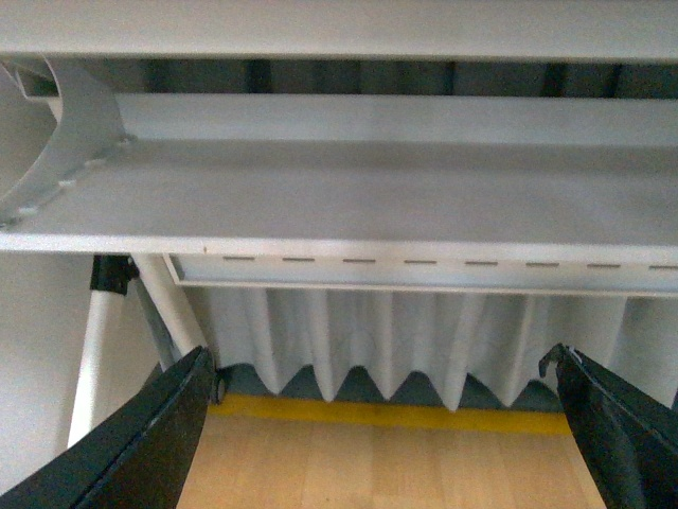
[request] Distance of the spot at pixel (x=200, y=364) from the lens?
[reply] roughly 9.1 centimeters
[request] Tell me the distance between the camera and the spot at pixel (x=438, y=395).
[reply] roughly 81.4 centimeters
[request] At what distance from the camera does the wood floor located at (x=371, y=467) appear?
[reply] roughly 73.7 centimeters
